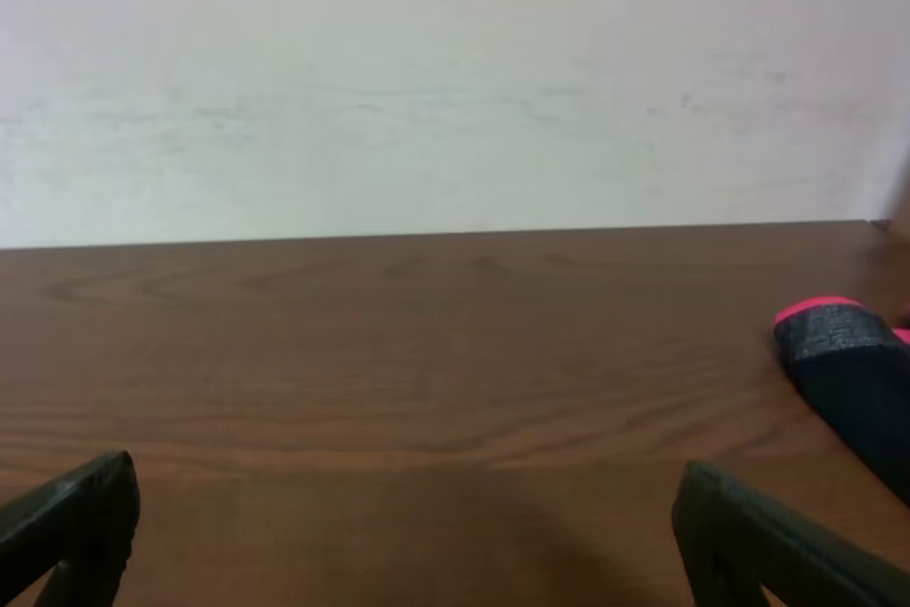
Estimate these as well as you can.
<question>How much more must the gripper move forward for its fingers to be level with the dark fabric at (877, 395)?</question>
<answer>209 mm.</answer>
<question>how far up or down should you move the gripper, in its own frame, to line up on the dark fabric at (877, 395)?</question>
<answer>Down by 120 mm.</answer>
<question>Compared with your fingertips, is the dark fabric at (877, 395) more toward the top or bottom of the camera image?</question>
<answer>Top.</answer>
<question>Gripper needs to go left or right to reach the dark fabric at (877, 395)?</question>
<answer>Right.</answer>
